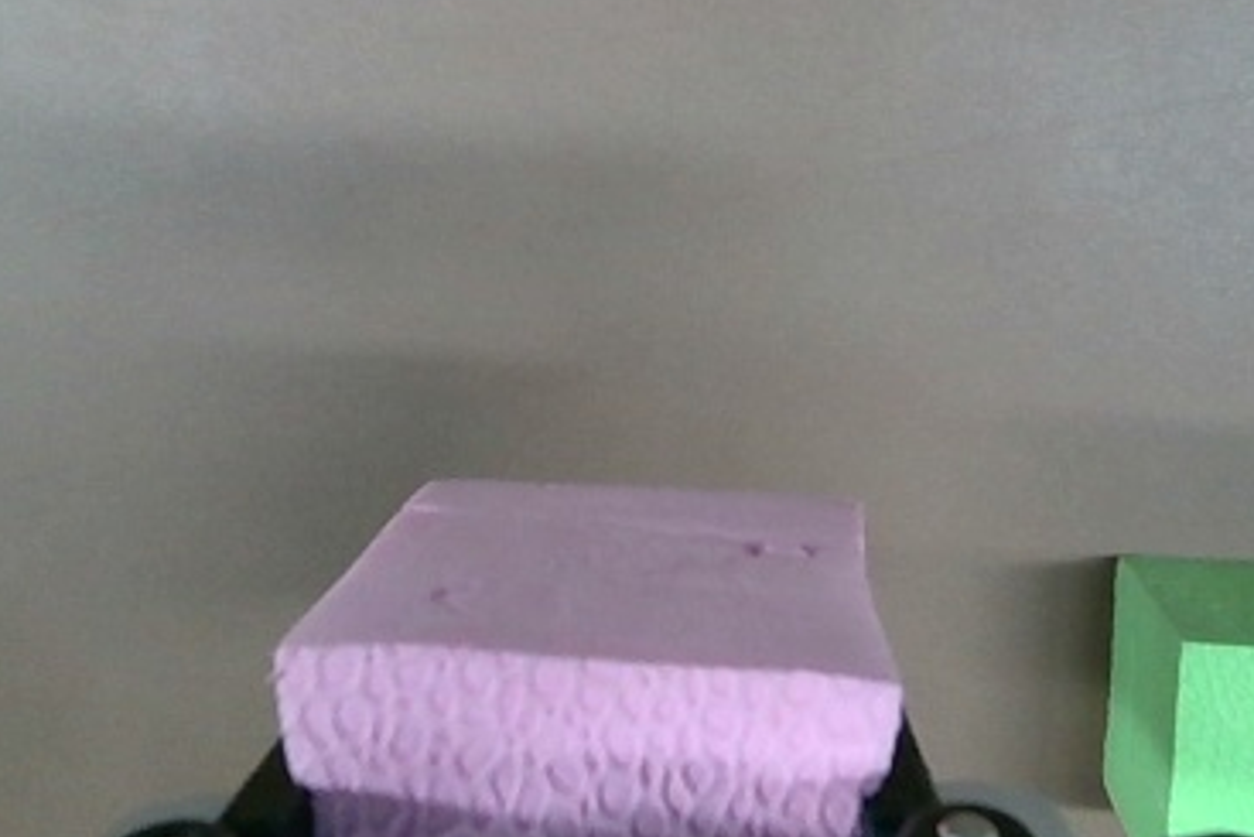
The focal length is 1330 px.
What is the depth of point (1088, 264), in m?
0.328
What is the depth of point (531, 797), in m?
0.126
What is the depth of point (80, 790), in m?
0.369
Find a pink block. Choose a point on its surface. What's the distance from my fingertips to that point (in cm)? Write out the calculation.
Where the fingertips would meet: at (607, 705), depth ≈ 16.4 cm
Pink block: at (592, 715), depth ≈ 12.6 cm
Forward = object depth − fingertip depth = 12.6 − 16.4 = -3.8 cm
Right of the fingertips ≈ 0.1 cm
Down from the fingertips ≈ -1.3 cm
Distance = √(forward² + right² + down²) = √((-3.8)² + 0.1² + (-1.3)²) = 4.0 cm
